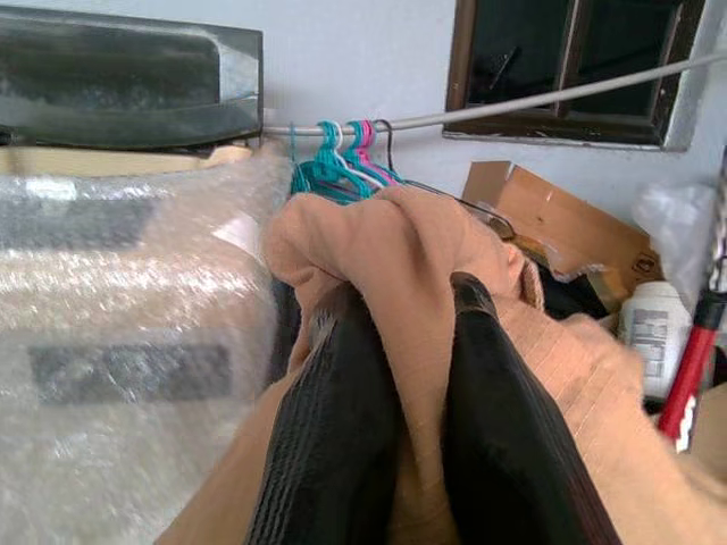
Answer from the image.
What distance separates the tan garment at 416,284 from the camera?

The tan garment at 416,284 sits about 7 centimeters away.

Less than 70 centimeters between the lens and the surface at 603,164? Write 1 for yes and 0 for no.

0

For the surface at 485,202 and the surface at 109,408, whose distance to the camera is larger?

Farther: the surface at 485,202

